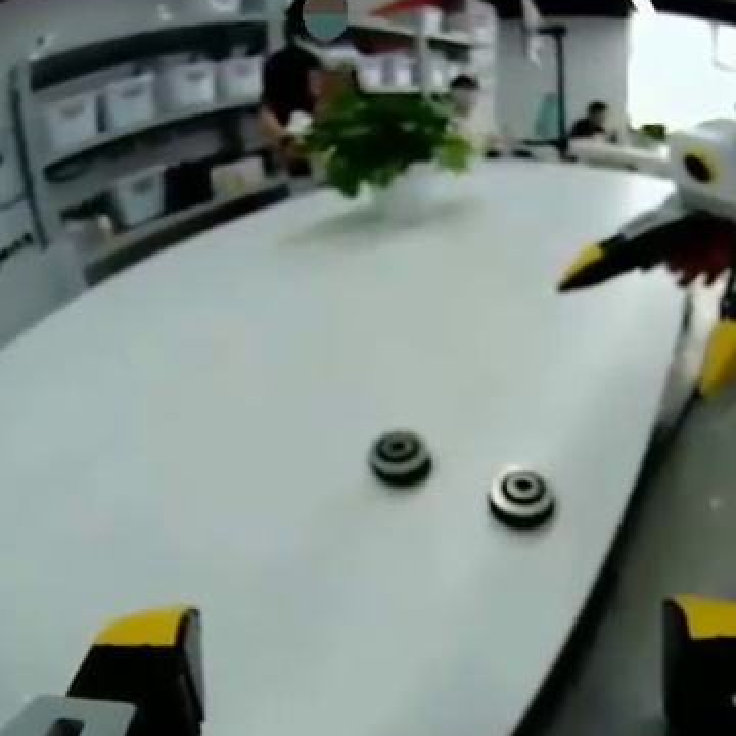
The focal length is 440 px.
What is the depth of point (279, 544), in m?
0.273
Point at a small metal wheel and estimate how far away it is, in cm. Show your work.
Location: (520, 493)
Edges: (489, 498), (553, 498)
Size in the image = 553 - 489 = 64 px
Physical size ≈ 4.1 cm
Depth = focal length · physical size / size in the image = 440 · 4.1 / 64 = 28.2 cm
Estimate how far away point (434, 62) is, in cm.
284.8
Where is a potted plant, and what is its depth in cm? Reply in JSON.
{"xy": [379, 142], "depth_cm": 73.1}
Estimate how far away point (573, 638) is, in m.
0.234
